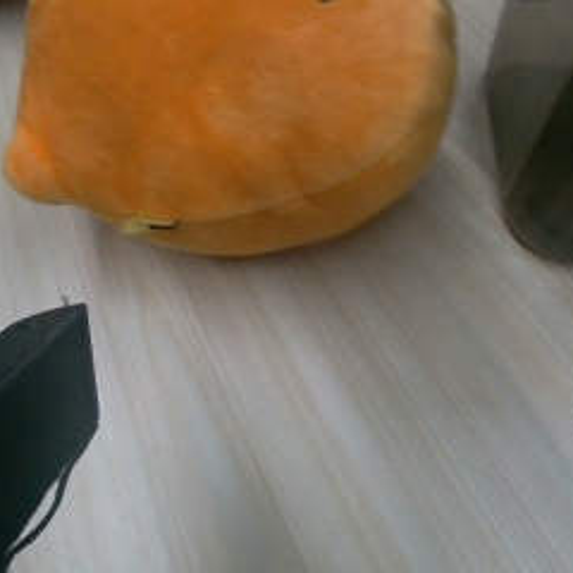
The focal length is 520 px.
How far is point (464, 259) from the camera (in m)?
0.210
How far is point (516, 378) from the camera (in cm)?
18.6
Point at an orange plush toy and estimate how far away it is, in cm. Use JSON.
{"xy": [232, 122], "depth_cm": 14.0}
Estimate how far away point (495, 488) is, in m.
0.168
